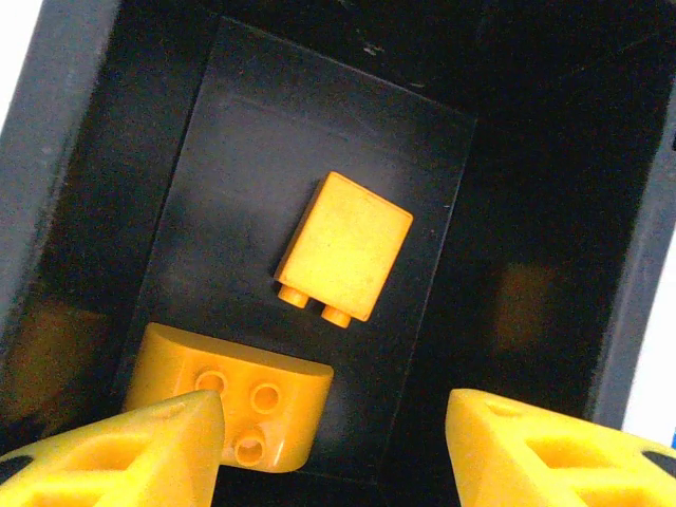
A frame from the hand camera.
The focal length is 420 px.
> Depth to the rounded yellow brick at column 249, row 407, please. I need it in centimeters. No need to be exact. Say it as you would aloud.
twelve centimetres
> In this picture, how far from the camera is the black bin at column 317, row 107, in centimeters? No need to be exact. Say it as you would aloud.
fourteen centimetres
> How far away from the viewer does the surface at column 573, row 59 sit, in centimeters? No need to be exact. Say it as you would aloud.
eleven centimetres
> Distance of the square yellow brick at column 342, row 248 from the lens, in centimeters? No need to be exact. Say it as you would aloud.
thirteen centimetres
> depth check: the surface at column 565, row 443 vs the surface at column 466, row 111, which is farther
the surface at column 466, row 111
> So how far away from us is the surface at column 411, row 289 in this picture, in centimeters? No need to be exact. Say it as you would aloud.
fifteen centimetres
